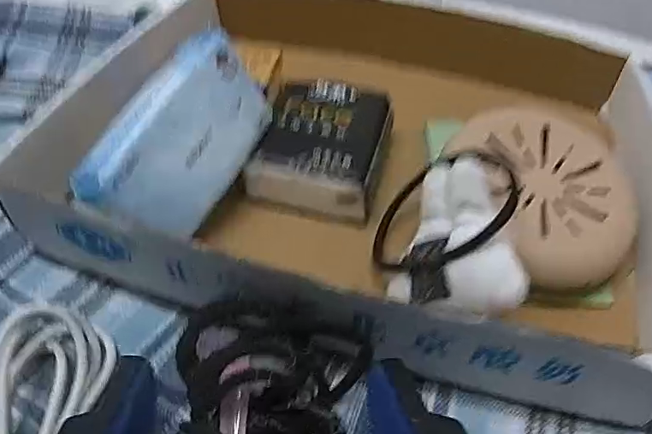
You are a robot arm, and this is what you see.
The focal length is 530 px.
Is the cardboard box at column 429, row 348 farther from the camera or closer to it than the black packet at column 326, row 143?
Answer:
closer
Compared with 8 cm, is the black packet at column 326, row 143 wider?
Answer:
no
To be placed on the cardboard box at column 429, row 348, does the tan disc at column 566, row 185 have to go down or up in the frame?
Answer:
down
